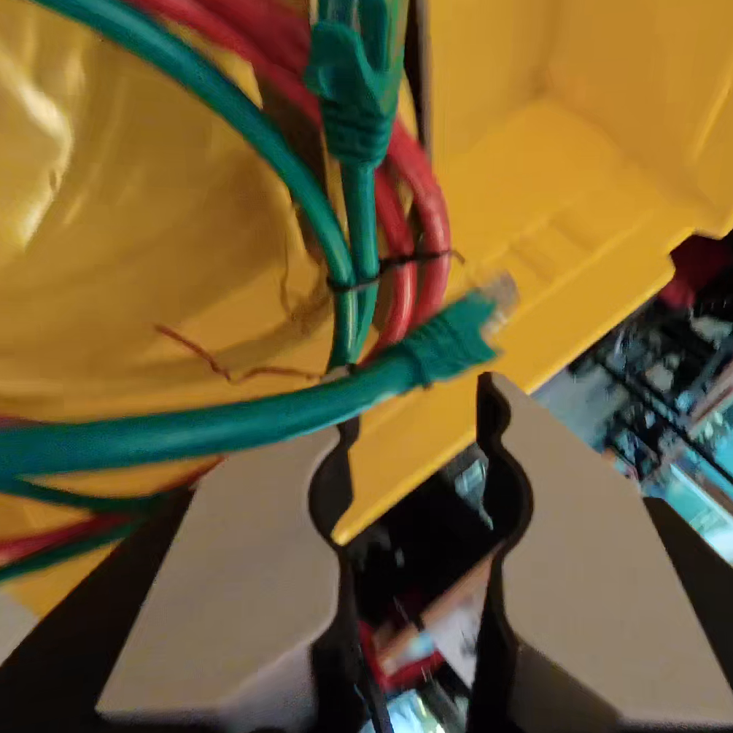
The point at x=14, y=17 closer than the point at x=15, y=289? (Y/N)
Y.

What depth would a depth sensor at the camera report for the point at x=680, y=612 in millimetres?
68 millimeters.

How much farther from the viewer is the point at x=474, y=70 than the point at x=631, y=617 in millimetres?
172 millimeters.

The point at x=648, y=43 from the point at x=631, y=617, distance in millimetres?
217 millimeters.

